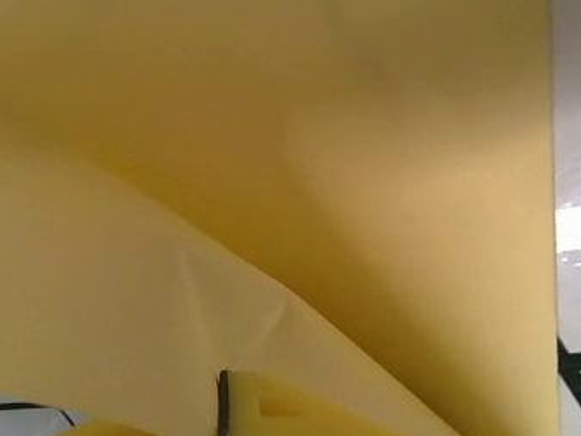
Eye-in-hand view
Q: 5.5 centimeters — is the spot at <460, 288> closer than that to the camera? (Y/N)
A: N
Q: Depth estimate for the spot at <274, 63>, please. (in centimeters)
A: Estimated at 12.1 centimeters.
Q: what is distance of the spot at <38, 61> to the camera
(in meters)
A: Approximately 0.147 meters.
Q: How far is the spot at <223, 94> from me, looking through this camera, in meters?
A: Its depth is about 0.131 meters.
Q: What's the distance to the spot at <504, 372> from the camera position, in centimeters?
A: 13.7 centimeters, roughly.
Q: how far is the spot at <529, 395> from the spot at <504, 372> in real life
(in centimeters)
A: Roughly 0.6 centimeters.
